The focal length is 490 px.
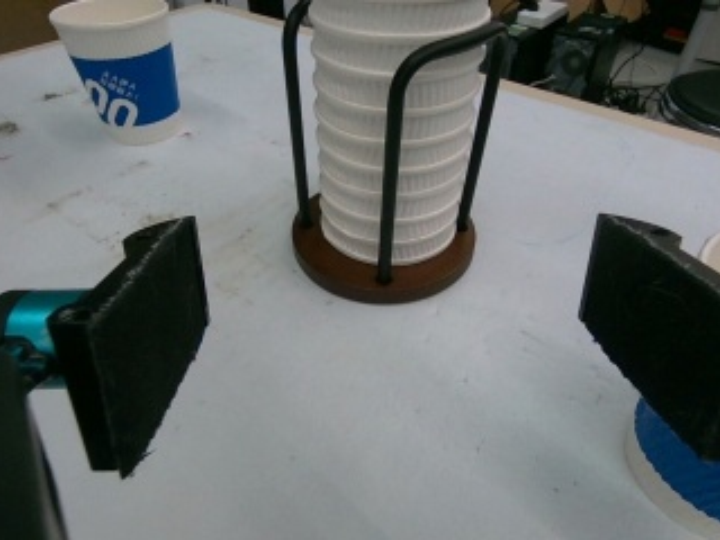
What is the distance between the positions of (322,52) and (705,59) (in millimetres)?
1853

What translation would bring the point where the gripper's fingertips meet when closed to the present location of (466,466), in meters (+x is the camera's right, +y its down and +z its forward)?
(0.034, 0.071, 0.080)

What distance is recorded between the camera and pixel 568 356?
0.232 meters

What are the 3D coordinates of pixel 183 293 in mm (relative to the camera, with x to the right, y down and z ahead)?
(-34, 5, 94)

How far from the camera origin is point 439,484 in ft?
0.614

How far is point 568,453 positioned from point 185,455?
15.4 centimetres

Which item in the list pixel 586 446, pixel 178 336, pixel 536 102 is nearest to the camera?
pixel 178 336

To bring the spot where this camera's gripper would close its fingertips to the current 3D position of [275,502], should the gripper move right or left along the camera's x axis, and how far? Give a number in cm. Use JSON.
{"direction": "left", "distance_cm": 3.9}

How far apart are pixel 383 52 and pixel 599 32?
1.716 metres

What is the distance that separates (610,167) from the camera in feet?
1.178

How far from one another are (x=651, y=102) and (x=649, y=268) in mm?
2123

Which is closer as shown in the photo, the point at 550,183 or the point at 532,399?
the point at 532,399

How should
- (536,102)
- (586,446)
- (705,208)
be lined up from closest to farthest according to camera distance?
(586,446)
(705,208)
(536,102)

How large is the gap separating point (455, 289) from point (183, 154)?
237 millimetres

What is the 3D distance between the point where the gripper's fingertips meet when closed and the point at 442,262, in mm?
157

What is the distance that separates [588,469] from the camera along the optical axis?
7.57 inches

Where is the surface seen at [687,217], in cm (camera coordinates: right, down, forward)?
(21.0, -3.4, 31.4)

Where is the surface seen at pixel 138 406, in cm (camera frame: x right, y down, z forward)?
(-3.5, 2.1, 7.6)

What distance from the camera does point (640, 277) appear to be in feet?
0.300

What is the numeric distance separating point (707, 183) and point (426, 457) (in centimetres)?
29.7

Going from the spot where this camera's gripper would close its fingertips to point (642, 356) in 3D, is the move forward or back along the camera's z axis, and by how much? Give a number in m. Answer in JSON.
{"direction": "back", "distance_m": 0.021}

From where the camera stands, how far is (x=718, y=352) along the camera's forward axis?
7.3 centimetres

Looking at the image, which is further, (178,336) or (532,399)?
(532,399)

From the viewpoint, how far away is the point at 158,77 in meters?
0.357

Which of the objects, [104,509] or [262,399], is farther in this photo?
[262,399]

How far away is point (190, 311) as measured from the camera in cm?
9.7

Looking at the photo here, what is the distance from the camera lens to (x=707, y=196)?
0.331 meters
